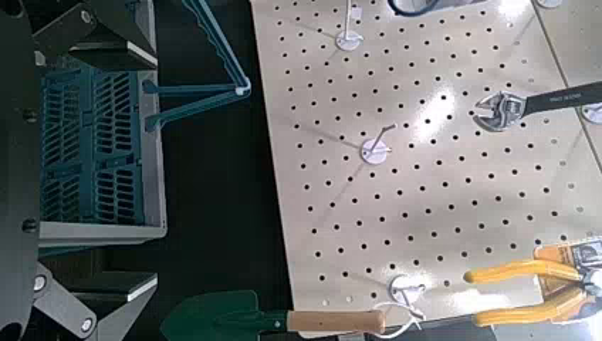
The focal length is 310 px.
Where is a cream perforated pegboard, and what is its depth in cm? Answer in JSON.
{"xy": [474, 195], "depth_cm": 38.1}
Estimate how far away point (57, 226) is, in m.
0.20
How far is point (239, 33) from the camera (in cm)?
49.3
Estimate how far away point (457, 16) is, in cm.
43.8
